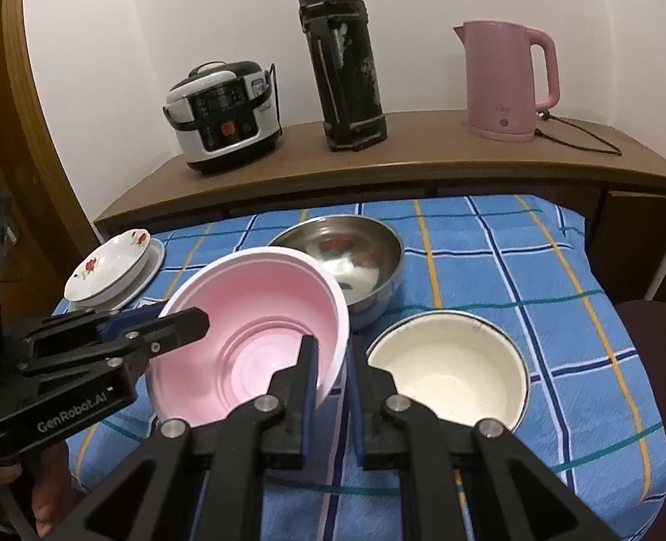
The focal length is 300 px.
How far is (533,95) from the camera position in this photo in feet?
1.290

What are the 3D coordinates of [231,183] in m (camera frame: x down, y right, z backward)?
(-0.145, -0.170, -0.472)

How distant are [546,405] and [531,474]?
0.169 metres

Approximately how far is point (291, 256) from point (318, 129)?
59.9cm

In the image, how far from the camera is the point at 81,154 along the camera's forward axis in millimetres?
475

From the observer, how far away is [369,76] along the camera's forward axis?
0.425 metres

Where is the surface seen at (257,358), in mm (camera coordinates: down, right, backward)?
(54, -46, -178)

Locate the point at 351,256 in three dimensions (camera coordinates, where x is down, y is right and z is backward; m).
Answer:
(-0.013, 0.018, -0.287)

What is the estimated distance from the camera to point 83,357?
90mm

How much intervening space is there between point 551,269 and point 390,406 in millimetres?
287

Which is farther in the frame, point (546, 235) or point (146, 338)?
point (546, 235)

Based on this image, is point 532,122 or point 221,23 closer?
point 532,122

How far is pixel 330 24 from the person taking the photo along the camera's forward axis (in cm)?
34.6

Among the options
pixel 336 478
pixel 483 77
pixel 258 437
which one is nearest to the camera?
pixel 258 437

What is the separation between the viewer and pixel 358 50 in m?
0.389

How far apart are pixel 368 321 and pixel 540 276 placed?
19.0 cm

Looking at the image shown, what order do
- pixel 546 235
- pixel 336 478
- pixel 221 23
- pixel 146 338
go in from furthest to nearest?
pixel 221 23 → pixel 546 235 → pixel 336 478 → pixel 146 338

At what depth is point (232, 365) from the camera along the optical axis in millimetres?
178

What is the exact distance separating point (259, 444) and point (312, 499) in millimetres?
134

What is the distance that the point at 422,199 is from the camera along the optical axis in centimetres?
41.3

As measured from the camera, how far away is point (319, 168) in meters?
0.449

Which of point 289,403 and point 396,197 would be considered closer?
point 289,403

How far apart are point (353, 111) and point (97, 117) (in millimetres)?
627
